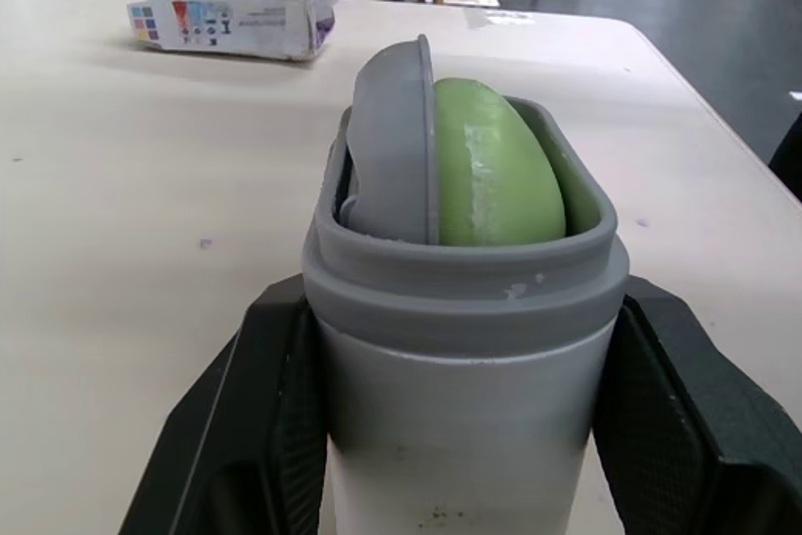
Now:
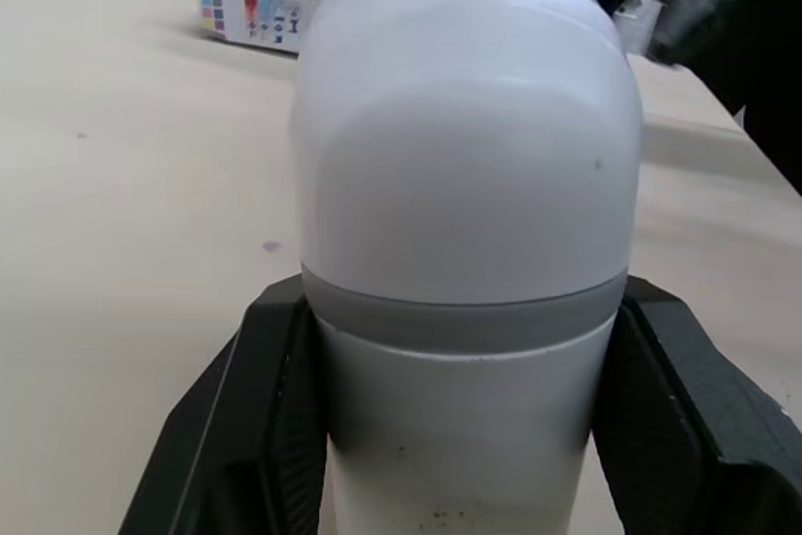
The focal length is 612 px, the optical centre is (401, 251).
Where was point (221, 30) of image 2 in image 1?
[155, 39]
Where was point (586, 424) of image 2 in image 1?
on the gripper
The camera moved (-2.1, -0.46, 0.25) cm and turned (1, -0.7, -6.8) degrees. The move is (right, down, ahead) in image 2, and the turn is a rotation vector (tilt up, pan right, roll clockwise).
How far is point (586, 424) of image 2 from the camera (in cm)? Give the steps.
Match in image 1: it moves with the camera, so can't triangulate
Depth by eye ≈ 8.1 cm
